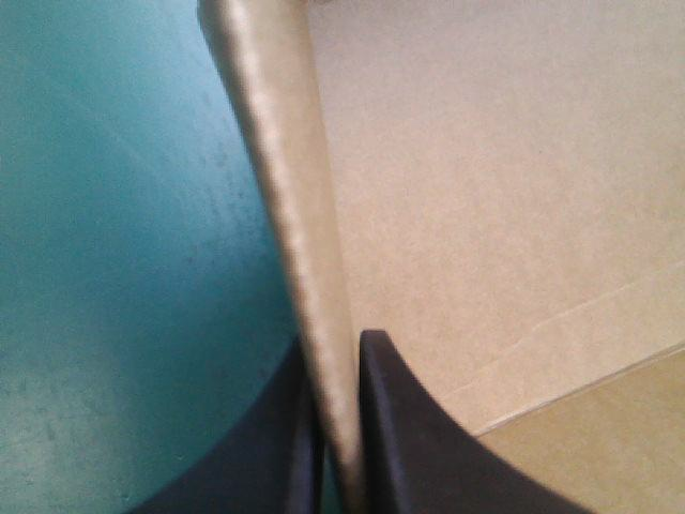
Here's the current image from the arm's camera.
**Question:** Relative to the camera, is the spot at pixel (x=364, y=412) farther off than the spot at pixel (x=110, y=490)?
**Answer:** No

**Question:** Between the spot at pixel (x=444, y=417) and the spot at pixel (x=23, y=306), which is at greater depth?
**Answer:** spot at pixel (x=23, y=306)

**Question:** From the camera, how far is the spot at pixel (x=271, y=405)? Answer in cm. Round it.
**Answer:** 9

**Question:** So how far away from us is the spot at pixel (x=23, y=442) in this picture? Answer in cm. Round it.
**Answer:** 25

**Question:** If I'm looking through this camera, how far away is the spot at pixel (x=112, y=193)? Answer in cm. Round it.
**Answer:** 26

